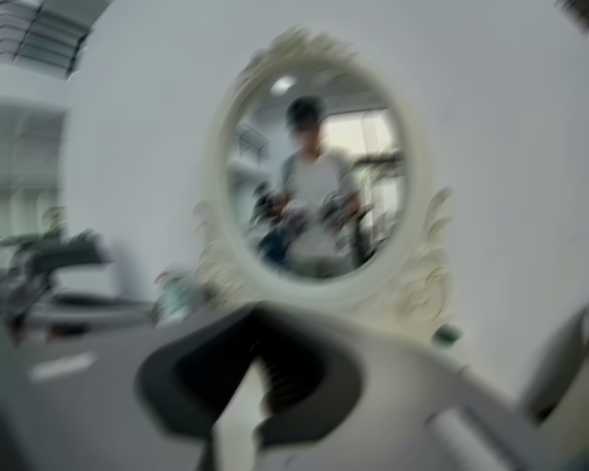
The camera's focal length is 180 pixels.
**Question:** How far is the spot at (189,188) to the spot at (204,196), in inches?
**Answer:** 3 inches

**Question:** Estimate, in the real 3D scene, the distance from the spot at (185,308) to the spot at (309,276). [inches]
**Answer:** 15 inches

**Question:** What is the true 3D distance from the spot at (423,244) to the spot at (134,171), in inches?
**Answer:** 38 inches

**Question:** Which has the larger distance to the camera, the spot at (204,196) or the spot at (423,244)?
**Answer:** the spot at (204,196)

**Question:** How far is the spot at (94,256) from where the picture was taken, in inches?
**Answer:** 18 inches

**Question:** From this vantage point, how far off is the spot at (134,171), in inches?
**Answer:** 21 inches

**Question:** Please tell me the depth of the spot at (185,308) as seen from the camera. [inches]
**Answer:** 20 inches

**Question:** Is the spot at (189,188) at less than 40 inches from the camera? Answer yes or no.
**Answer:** yes

